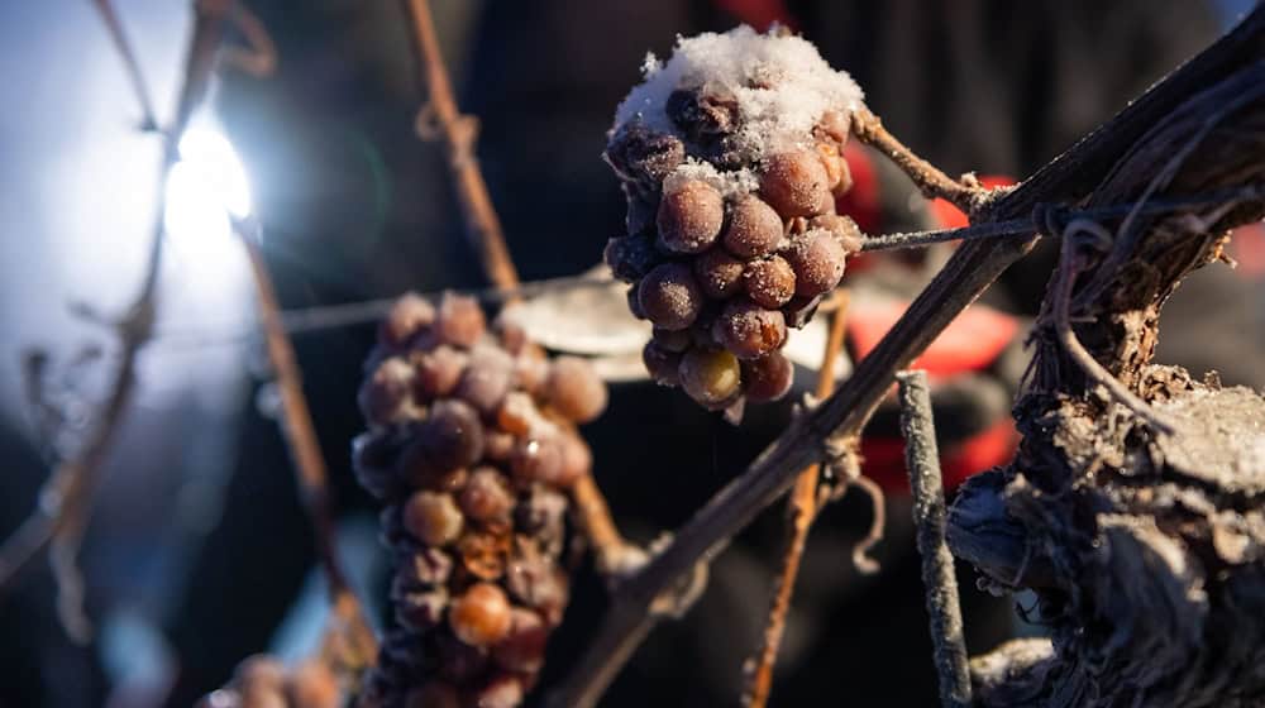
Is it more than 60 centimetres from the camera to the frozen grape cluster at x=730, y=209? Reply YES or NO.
NO

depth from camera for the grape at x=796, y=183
About 26.2 centimetres

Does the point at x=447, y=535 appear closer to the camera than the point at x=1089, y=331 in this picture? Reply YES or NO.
NO

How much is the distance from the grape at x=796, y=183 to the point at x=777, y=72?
About 2.7 centimetres

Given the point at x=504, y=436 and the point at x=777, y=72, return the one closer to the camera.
The point at x=777, y=72

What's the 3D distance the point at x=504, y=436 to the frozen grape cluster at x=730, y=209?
About 12.6 centimetres

